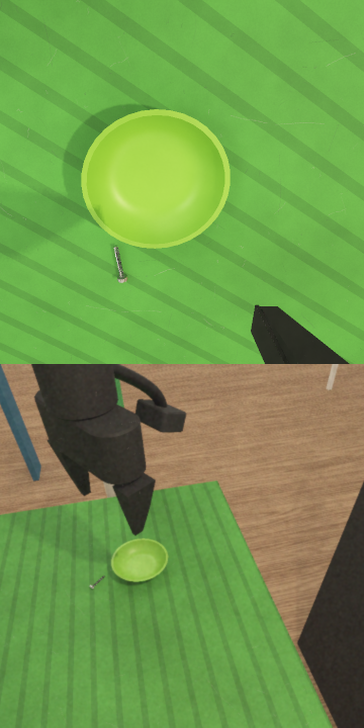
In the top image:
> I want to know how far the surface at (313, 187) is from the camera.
222 mm
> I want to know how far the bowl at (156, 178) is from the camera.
202 mm
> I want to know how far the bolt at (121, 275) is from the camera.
223 mm
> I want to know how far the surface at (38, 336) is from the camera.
239 mm
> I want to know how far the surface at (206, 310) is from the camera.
248 mm
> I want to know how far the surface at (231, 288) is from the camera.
244 mm
